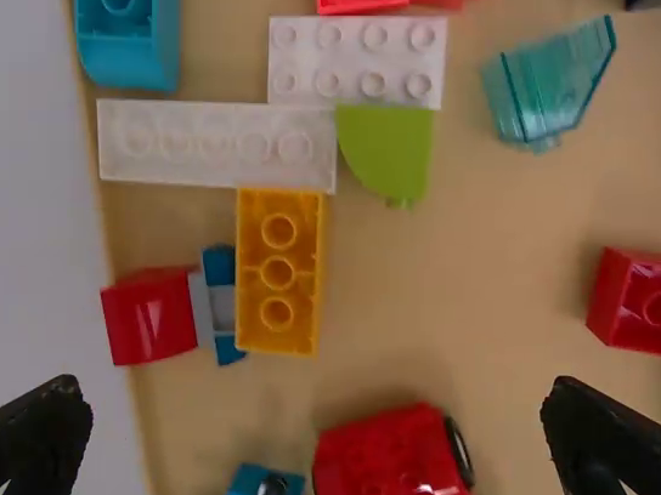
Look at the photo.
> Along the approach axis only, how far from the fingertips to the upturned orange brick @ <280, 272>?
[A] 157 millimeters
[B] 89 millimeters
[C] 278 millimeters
[B]
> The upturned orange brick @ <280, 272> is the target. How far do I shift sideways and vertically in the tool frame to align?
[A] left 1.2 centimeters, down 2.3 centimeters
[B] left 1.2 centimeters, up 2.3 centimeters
[A]
